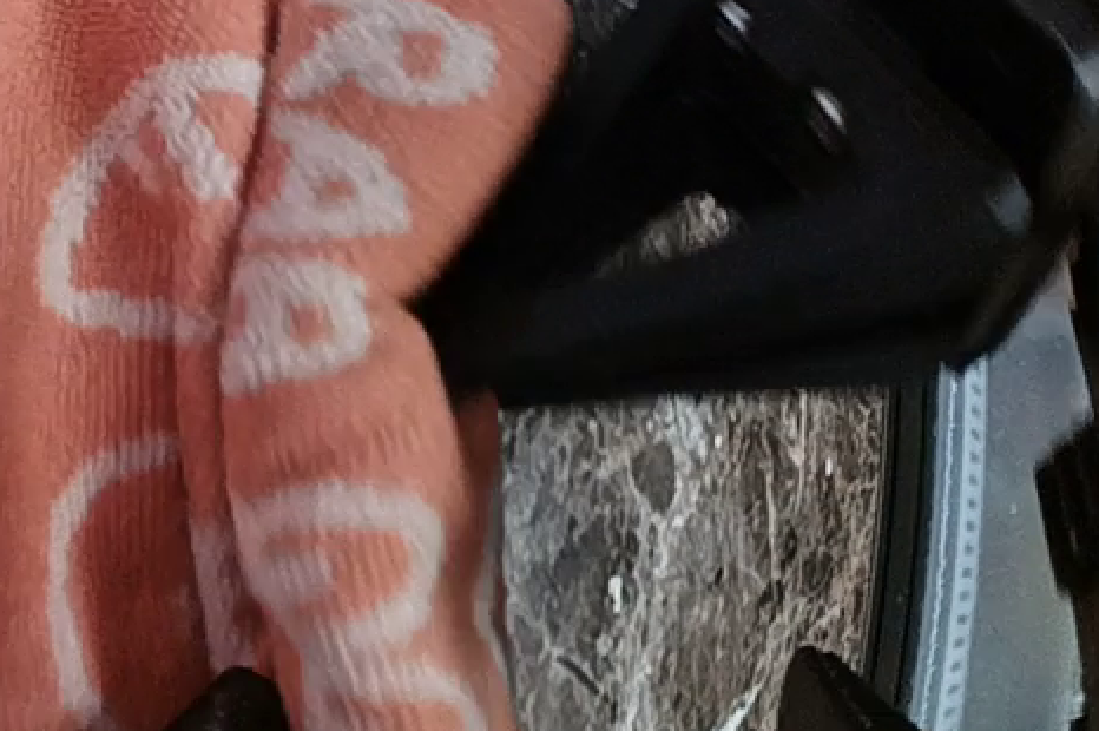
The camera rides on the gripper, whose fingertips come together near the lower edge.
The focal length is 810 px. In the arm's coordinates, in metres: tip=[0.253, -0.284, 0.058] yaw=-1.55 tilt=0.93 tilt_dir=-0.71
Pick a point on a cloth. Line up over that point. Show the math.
Cloth: pixel (128, 182)
Going straight down, the gripper lands at: (360, 648)
Gap right in the image ~ -0.048 m
Gap up in the image ~ 0.064 m
Image right, in the arm's axes = (cos(yaw), sin(yaw)) = (cos(-1.55), sin(-1.55)) = (0.021, -1.000)
Image up, in the arm's axes = (-sin(yaw), cos(yaw)) = (1.000, 0.021)
Move = gap right * image right + gap up * image up = -0.048 * (0.021, -1.000) + 0.064 * (1.000, 0.021) = (0.063, 0.049) m
Goal = tip + move = (0.253, -0.284) + (0.063, 0.049) = (0.316, -0.235) m
Distance to move = sqrt(0.063**2 + 0.049**2) = 0.080 m
Lined up already (within 0.02 m)? 0.080 >= 0.02, so no
